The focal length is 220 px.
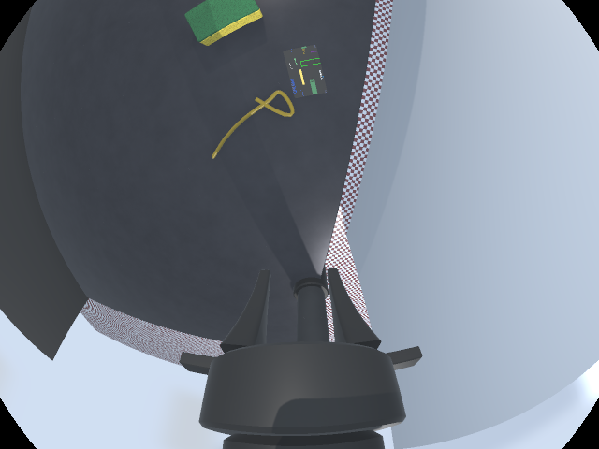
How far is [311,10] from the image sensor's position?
0.222 meters

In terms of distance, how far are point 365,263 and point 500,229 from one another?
31.75 inches

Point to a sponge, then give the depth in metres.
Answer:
[221, 18], 0.199 metres

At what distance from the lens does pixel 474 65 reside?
31.8 cm

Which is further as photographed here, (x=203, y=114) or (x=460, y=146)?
(x=460, y=146)

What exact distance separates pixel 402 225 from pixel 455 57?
0.632m

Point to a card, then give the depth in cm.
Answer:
[305,71], 28.2 cm

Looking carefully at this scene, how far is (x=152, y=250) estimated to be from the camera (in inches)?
18.99

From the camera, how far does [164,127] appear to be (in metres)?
0.323

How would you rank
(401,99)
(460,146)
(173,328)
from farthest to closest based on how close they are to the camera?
(401,99) → (173,328) → (460,146)

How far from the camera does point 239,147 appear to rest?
35.2 centimetres

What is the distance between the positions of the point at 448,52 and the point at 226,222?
0.824 meters

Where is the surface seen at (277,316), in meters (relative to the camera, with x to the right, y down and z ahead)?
(-0.067, 0.282, 0.614)

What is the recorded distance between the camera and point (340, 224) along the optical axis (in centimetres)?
147.3

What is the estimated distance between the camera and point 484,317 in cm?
31.1

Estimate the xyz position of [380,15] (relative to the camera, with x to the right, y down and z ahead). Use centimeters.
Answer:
(45.3, -117.0, 73.3)

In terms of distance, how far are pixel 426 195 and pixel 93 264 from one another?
3.989 feet

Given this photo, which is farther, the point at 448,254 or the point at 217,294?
the point at 217,294

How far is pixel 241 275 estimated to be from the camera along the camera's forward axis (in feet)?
1.700
